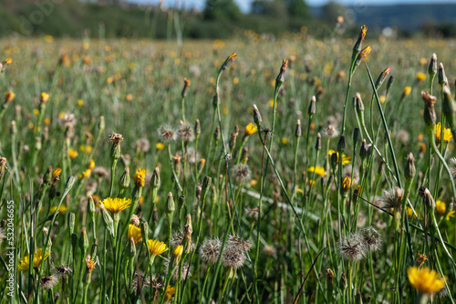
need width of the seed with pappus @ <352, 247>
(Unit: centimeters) Probably around 2.7 centimeters.
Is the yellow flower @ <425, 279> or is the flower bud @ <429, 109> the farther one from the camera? That would be the flower bud.
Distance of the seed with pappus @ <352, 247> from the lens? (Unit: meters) I'd say 0.571 meters.
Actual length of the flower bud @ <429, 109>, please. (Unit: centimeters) Maybe 2.7 centimeters.
